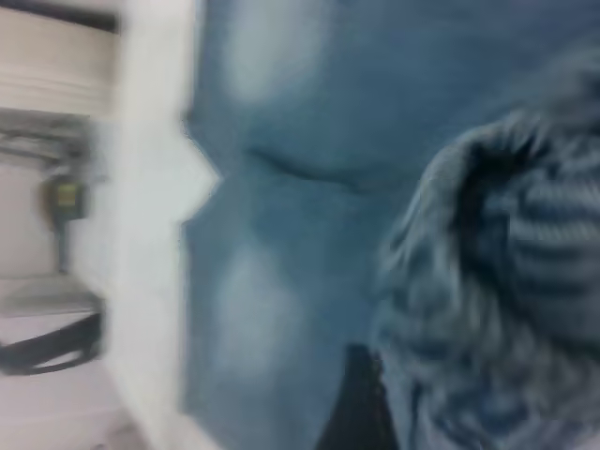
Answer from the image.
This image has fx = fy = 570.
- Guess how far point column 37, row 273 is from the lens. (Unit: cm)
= 291.0
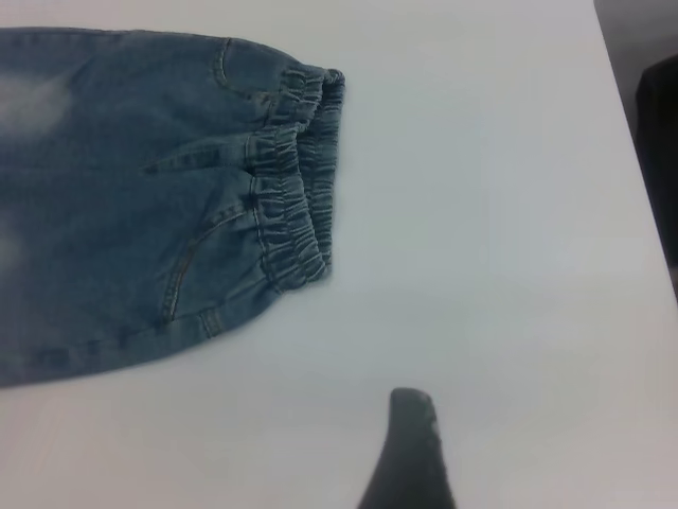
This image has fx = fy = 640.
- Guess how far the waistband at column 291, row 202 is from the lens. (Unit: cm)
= 51.0
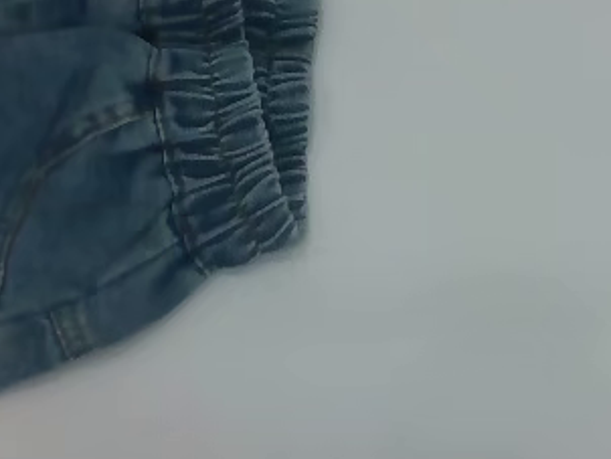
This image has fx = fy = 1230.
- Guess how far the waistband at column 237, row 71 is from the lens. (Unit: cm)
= 51.1
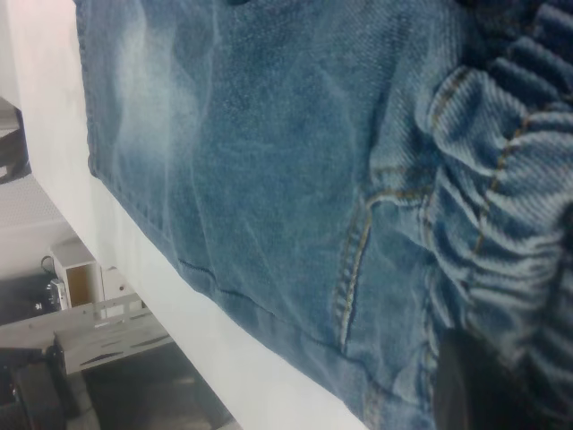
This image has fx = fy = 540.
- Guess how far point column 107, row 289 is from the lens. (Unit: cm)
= 332.5
